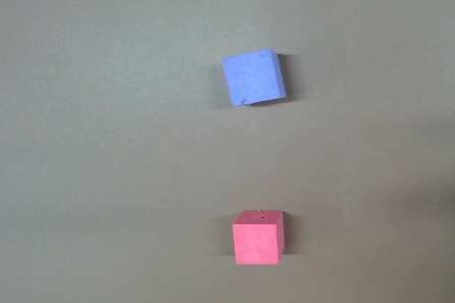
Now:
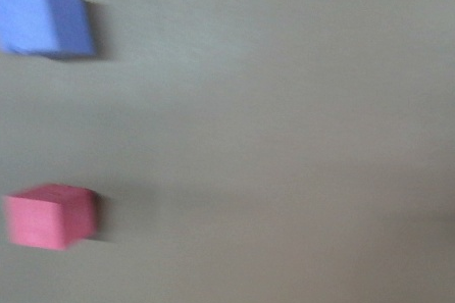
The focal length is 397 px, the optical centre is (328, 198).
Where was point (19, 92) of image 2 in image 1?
[222, 136]
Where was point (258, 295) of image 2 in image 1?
[430, 282]
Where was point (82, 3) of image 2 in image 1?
[278, 56]
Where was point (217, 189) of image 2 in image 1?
[393, 196]
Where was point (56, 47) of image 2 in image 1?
[276, 96]
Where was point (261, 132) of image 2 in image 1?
[430, 143]
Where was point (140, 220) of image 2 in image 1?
[325, 232]
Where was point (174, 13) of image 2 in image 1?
[355, 55]
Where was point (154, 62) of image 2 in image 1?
[338, 97]
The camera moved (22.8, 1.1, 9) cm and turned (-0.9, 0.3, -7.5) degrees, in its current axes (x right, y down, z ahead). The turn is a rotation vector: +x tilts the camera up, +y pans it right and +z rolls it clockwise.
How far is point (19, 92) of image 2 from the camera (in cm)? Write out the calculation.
In image 1: (222, 136)
Lens distortion: small
With the camera's turn undone = (222, 136) rotated by (0.9, -0.3, 7.5) degrees = (229, 116)
Shift in x = 229 - 19 = 210 px
Pixels from centre = 229 - 328 = -99 px
Depth = (focal length * move right - pixels from centre * move ahead) / shift = (397 * 22.8 - (-99) * 9) / 210 = (9051.6 - (-891)) / 210 = 9942.6 / 210 = 47.3 cm
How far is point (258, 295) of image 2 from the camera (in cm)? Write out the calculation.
In image 1: (430, 282)
Lens distortion: small
With the camera's turn undone = (430, 282) rotated by (0.9, -0.3, 7.5) degrees = (416, 288)
Shift in x = 416 - 258 = 158 px
Pixels from centre = 416 - 328 = 88 px
Depth = (focal length * move right - pixels from centre * move ahead) / shift = (397 * 22.8 - 88 * 9) / 158 = (9051.6 - 792) / 158 = 8259.6 / 158 = 52.3 cm
